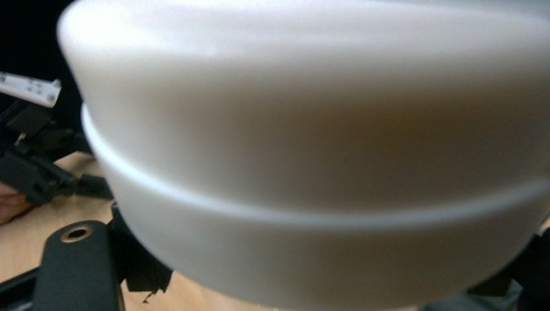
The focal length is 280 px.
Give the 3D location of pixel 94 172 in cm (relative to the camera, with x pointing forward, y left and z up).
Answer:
(35.5, 22.8, -2.1)

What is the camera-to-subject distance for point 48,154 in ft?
1.002

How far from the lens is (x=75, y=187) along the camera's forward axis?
0.279 metres

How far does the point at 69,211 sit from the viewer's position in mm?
297

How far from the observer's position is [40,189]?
260 mm

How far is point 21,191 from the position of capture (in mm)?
259

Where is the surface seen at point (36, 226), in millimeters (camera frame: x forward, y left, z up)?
(286, 243, -72)

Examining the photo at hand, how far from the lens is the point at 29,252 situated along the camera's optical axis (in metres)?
0.263

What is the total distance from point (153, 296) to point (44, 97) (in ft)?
0.715

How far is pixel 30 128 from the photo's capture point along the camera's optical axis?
27.7 centimetres

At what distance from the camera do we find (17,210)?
28.9cm

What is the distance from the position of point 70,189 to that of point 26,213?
0.249 feet

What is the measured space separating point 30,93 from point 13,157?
6.2 cm

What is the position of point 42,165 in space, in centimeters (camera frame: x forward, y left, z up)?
(26.5, 22.0, -0.8)

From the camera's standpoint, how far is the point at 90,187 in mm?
287
